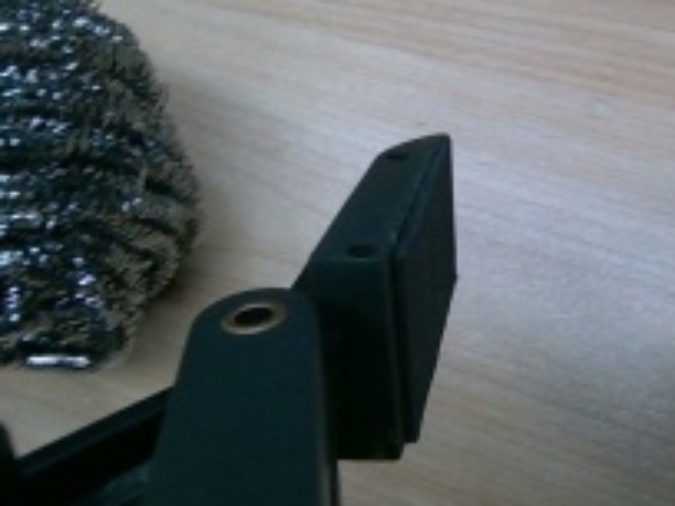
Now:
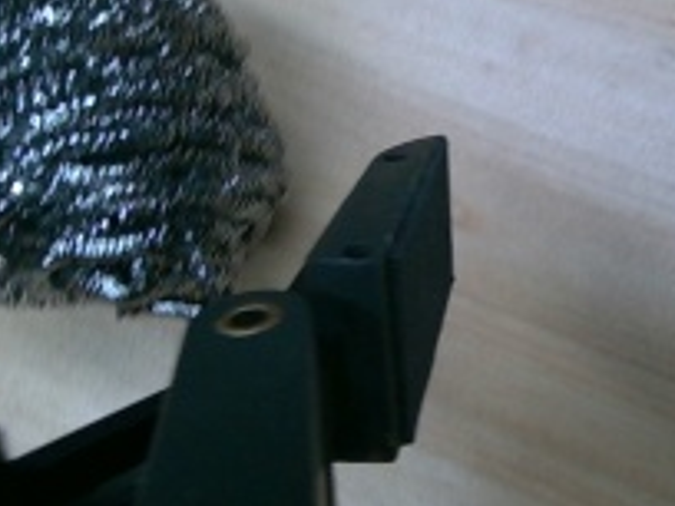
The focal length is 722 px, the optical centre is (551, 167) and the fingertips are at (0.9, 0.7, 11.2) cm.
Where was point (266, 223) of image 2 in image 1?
[170, 270]
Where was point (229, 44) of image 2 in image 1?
[146, 79]
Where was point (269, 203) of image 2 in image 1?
[177, 244]
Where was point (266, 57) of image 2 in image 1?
[189, 119]
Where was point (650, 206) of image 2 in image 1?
[592, 249]
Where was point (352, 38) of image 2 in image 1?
[279, 98]
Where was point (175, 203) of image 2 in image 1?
[66, 219]
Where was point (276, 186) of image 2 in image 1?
[185, 227]
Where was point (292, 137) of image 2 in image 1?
[210, 189]
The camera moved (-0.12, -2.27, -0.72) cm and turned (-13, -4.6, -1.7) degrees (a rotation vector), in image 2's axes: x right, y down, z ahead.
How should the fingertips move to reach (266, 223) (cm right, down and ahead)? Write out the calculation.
In image 1: (170, 270)
Lens distortion: small
Corrected for the turn = (170, 270) rotated by (13, 4.6, 1.7) degrees = (243, 94)
Shift in y = 94 − 223 = -129 px
Pixels from centre = 94 − 167 = -73 px
Depth = (focal length × move down − pixels from centre × move ahead) ÷ shift = (722 × (-2.27) − (-73) × (-0.72)) ÷ (-129) = (-1638.94 − 52.56) ÷ (-129) = -1691.5 ÷ (-129) = 13.1 cm
Right of the camera = (x − centre x) × depth ÷ focal length = (266 − 551) × 13.1 ÷ 722 = -5.2 cm
Down from the camera = (y − centre y) × depth ÷ focal length = (223 − 167) × 13.1 ÷ 722 = 1.0 cm
From the fingertips = (right, down, depth) − fingertips = (-5.2, 1.0, 13.1) − (0.9, 0.7, 11.2) = (-6.1, 0.3, 1.9) cm
Between the fingers? no
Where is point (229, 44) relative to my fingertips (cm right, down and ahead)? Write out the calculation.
In image 1: (146, 79)
Lens distortion: small
Corrected for the turn = (146, 79) rotated by (13, 4.6, 1.7) degrees = (204, -99)
Shift in y = -99 − 44 = -143 px
Pixels from centre = -99 − 167 = -266 px
Depth = (focal length × move down − pixels from centre × move ahead) ÷ shift = (722 × (-2.27) − (-266) × (-0.72)) ÷ (-143) = (-1638.94 − 191.52) ÷ (-143) = -1830.46 ÷ (-143) = 12.8 cm
Right of the camera = (x − centre x) × depth ÷ focal length = (229 − 551) × 12.8 ÷ 722 = -5.7 cm
Down from the camera = (y − centre y) × depth ÷ focal length = (44 − 167) × 12.8 ÷ 722 = -2.2 cm
From the fingertips = (right, down, depth) − fingertips = (-5.7, -2.2, 12.8) − (0.9, 0.7, 11.2) = (-6.6, -2.9, 1.6) cm
Between the fingers? no
